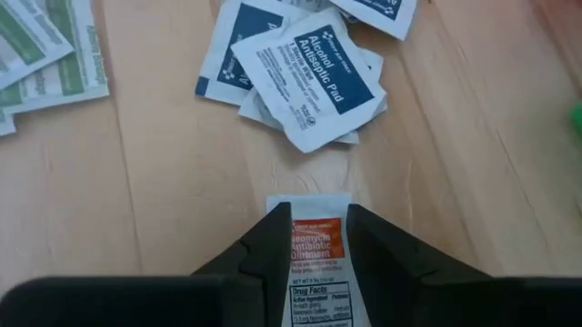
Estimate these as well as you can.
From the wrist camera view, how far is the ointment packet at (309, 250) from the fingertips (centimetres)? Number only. 1.4
